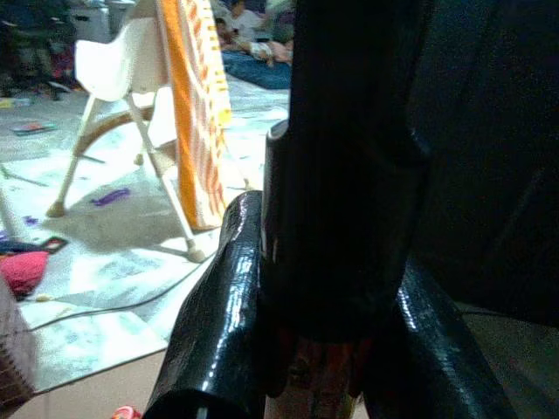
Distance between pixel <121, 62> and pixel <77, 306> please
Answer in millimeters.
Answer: 708 mm
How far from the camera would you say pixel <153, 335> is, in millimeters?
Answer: 965 mm
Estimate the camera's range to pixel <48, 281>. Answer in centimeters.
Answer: 109 cm
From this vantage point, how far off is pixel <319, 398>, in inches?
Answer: 3 in
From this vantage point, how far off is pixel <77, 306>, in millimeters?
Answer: 1021 mm
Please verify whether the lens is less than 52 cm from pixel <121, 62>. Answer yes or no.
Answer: no
